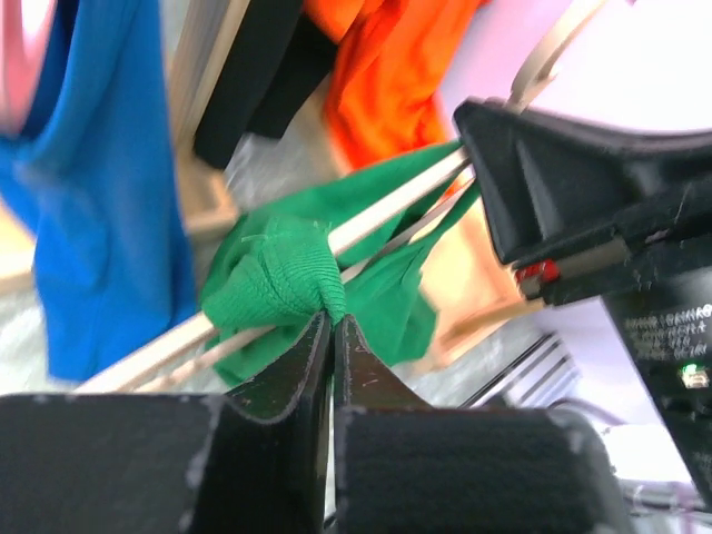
Measured at the fingertips, my distance to the green cloth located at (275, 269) is 28 mm.
The gap from the gripper tips to the black garment located at (280, 56) is around 339 mm.
